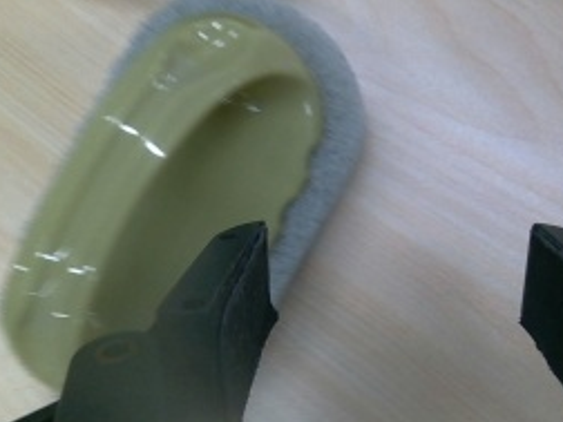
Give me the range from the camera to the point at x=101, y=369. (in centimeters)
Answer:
About 6.8 cm from the camera.
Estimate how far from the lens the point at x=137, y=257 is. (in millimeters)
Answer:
122 mm.
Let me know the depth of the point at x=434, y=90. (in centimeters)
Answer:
Roughly 15.7 cm.
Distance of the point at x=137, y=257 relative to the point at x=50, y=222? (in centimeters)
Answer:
Around 2.0 cm.
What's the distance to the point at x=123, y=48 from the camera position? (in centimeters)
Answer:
Around 18.5 cm.
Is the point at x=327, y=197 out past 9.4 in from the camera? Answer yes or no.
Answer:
no
